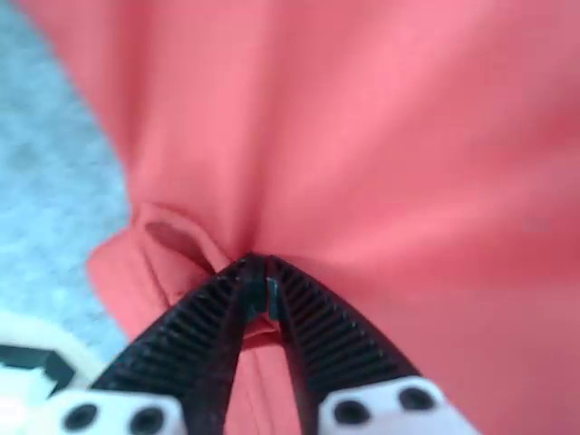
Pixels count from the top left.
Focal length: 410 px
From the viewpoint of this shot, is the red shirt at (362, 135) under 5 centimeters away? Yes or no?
No.
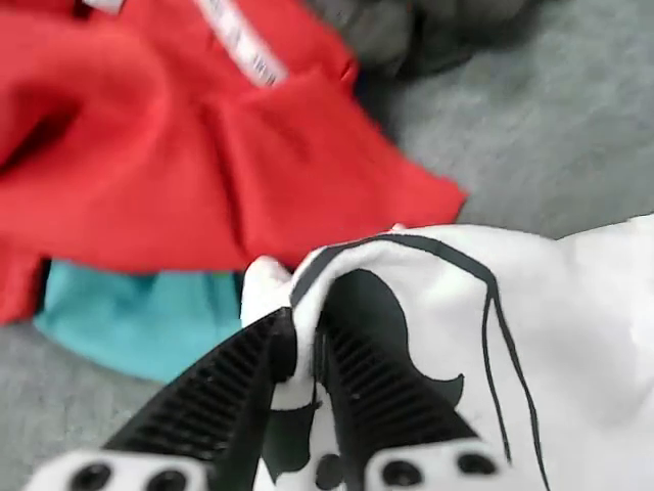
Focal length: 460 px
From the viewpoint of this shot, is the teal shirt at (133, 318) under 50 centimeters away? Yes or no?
Yes.
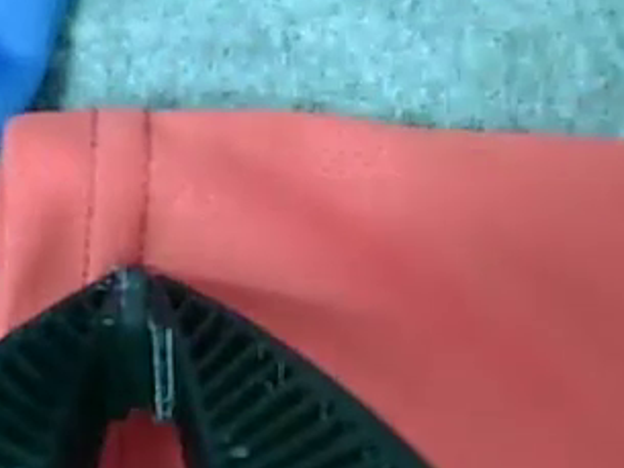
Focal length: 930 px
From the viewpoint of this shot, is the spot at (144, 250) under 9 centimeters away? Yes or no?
No.
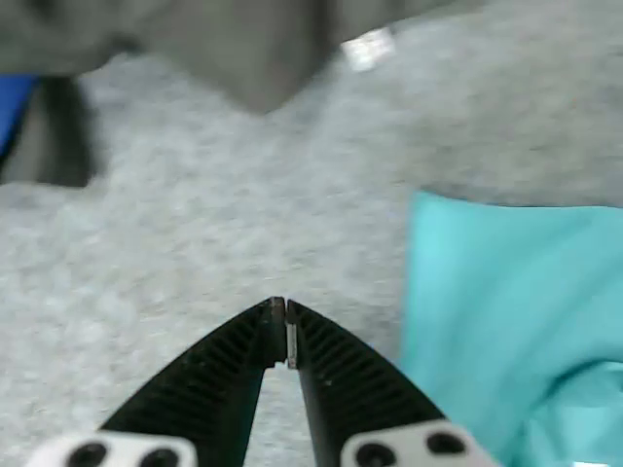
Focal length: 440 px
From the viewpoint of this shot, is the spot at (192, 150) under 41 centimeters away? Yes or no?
Yes.
